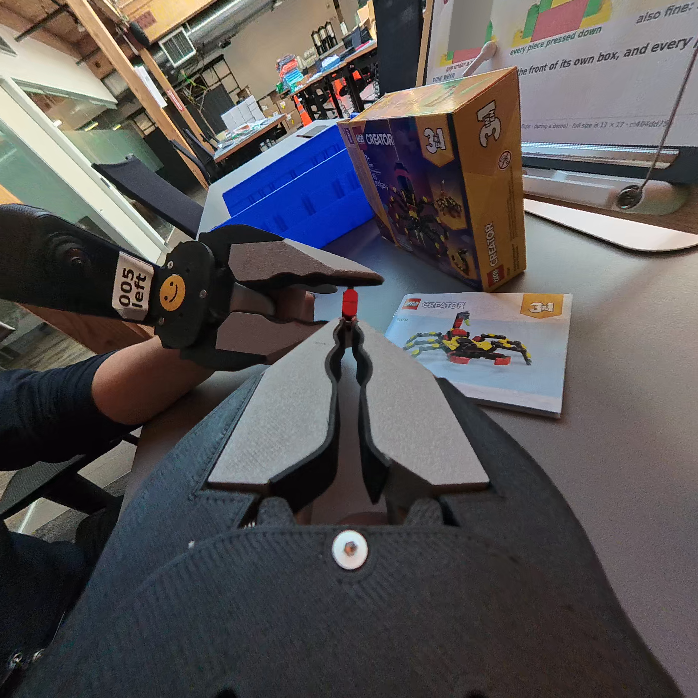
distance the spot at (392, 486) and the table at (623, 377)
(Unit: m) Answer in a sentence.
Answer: Taking depth into account, the spot at (392, 486) and the table at (623, 377) are 0.180 m apart.
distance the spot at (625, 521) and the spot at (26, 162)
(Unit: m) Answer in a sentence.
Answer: Taking depth into account, the spot at (625, 521) and the spot at (26, 162) are 5.359 m apart.
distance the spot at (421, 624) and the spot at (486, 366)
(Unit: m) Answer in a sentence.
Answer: Taking depth into account, the spot at (421, 624) and the spot at (486, 366) are 0.190 m apart.
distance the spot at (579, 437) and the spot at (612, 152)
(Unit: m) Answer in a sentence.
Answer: Taking depth into account, the spot at (579, 437) and the spot at (612, 152) are 0.168 m apart.
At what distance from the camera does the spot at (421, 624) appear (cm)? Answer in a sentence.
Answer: The spot at (421, 624) appears at a camera distance of 4.2 cm.
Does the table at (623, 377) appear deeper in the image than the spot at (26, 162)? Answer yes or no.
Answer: no
